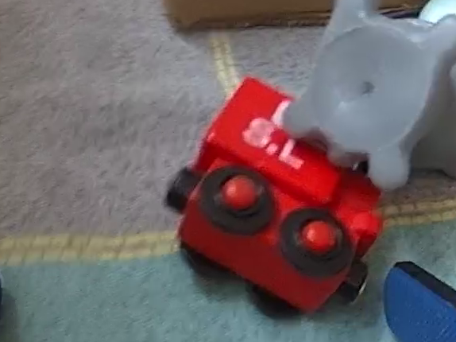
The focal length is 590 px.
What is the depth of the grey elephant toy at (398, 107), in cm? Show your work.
Actual size: about 3.9 cm
Edges: (368, 178), (437, 20)
Size in the image = sqrt((437 - 368)^2 + (178 - 20)^2) = 172 px
Depth = focal length * actual size / size in the image = 590 * 3.9 / 172 = 13.4 cm
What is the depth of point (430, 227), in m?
0.158
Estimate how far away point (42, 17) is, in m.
0.210
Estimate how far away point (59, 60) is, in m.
0.196
